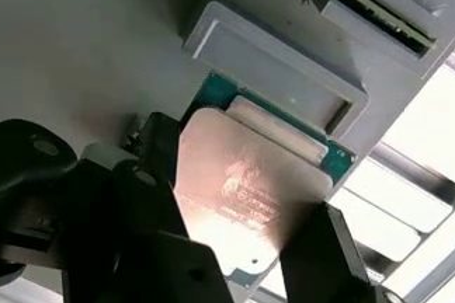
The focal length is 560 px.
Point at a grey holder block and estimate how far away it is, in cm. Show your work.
Position in the image: (225, 41)
Endpoints: (196, 23), (355, 115)
Span in pixels = √((355 - 196)² + (115 - 23)²) = 184 px
Real span ≈ 5.6 cm
Depth = focal length × real span / span in pixels = 560 × 5.6 / 184 = 17.0 cm
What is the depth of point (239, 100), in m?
0.134
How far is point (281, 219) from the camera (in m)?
0.150
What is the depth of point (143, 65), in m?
0.179
